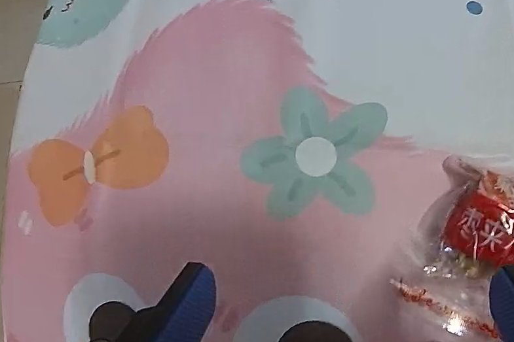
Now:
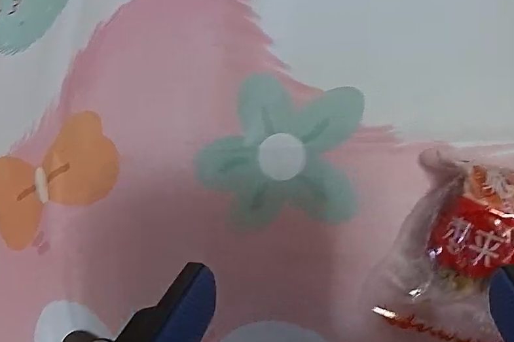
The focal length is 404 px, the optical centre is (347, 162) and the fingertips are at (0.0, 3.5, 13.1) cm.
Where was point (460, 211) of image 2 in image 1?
[474, 203]
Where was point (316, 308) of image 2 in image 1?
[338, 286]
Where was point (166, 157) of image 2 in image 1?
[213, 151]
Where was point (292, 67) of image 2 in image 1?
[328, 83]
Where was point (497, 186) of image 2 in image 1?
[505, 188]
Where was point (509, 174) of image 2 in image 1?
out of view
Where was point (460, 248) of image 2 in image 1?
[471, 233]
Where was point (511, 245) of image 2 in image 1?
[512, 235]
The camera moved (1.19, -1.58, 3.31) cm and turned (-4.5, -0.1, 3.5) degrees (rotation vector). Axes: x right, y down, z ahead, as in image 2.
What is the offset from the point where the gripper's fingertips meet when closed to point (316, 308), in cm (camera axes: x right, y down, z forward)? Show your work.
In image 1: (338, 286)
Lens distortion: small
With the camera's turn undone = (338, 286) rotated by (4.5, 0.1, -3.5) degrees = (345, 252)
Shift in y = 252 - 308 = -56 px
Pixels from centre = 252 - 162 = 90 px
Depth = (focal length * move down - pixels from centre * move ahead) / shift = (404 * (-1.58) - 90 * 3.31) / (-56) = (-638.32 - 297.9) / (-56) = -936.22 / (-56) = 16.7 cm
Right of the camera ~ -1.4 cm
Down from the camera ~ 6.3 cm
Offset = (right, down, depth) - fingertips = (-1.4, 6.3, 16.7) - (0.0, 3.5, 13.1) = (-1.4, 2.8, 3.6) cm
Is that point where the fingertips would close? no
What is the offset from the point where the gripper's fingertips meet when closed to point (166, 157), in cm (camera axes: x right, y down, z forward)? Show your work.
In image 1: (213, 151)
Lens distortion: too large to triangulate
Depth by eye ~ 17.4 cm
Right of the camera ~ -8.4 cm
Down from the camera ~ -0.2 cm
Offset = (right, down, depth) - fingertips = (-8.4, -0.2, 17.4) - (0.0, 3.5, 13.1) = (-8.4, -3.7, 4.3) cm
Is that point where the fingertips would close? no
